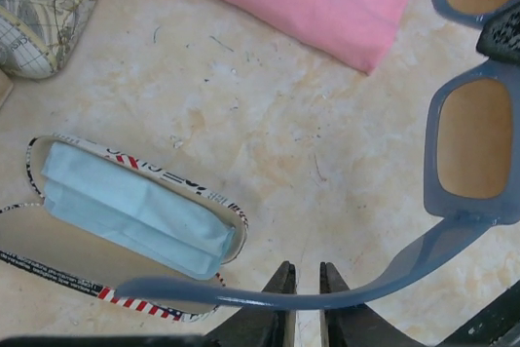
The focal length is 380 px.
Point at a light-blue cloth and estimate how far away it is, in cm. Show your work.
Position in the image: (98, 196)
Endpoints: (42, 171), (226, 252)
Apparent size = √((226 − 42)² + (252 − 171)²) = 201 px
Physical size ≈ 13.8 cm
Depth = focal length × physical size / apparent size = 380 × 13.8 / 201 = 26.1 cm
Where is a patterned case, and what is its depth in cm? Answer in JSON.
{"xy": [35, 23], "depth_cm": 27.3}
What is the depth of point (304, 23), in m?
0.34
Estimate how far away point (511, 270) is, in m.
0.37
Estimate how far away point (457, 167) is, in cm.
16.4
